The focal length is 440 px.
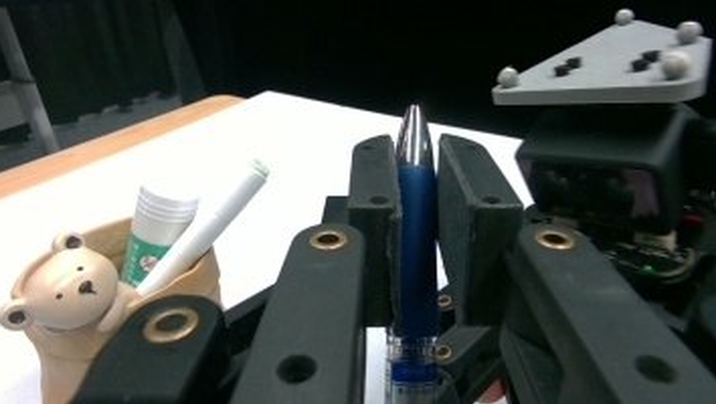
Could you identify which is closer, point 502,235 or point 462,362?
point 502,235

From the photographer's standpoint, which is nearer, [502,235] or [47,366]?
[502,235]

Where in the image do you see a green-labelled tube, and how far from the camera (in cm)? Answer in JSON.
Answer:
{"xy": [154, 229], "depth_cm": 20.0}

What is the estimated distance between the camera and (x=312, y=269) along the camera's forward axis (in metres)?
0.069

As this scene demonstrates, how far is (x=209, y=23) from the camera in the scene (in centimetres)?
132.3

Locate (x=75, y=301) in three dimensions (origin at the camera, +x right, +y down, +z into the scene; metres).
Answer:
(-0.096, 0.034, 0.156)

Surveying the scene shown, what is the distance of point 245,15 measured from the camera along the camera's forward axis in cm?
119.7

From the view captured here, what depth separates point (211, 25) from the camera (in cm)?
131.8

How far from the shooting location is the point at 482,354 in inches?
5.74

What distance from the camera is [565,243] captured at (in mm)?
72

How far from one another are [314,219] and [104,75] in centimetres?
233.2

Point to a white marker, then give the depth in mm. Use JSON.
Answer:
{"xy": [209, 225], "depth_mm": 192}

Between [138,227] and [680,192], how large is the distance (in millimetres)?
208

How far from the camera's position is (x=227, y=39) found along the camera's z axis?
1.295m

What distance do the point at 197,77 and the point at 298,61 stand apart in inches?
21.33

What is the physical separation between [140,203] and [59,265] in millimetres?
46

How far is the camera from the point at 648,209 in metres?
0.117

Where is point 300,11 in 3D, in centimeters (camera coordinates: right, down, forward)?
(-13.7, -45.9, 105.3)

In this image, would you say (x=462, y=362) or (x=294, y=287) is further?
(x=462, y=362)
